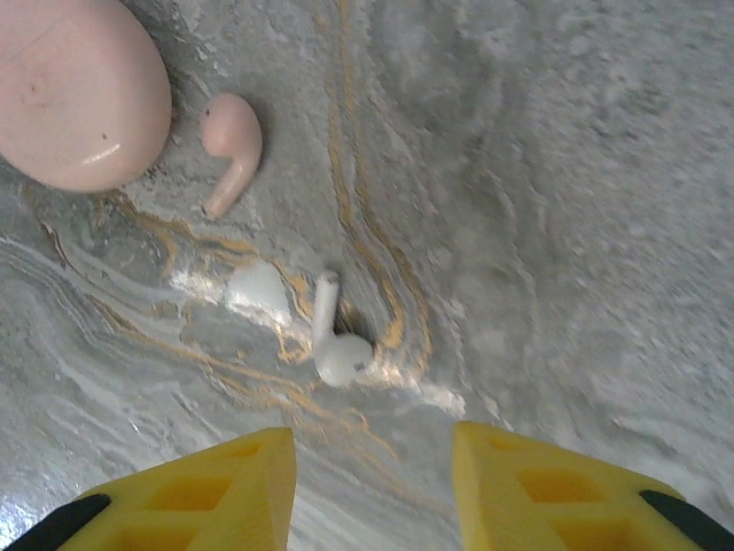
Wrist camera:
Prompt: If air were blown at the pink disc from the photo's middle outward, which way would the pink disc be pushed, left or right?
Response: Left

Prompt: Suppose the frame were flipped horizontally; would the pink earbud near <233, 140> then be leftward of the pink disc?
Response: Yes

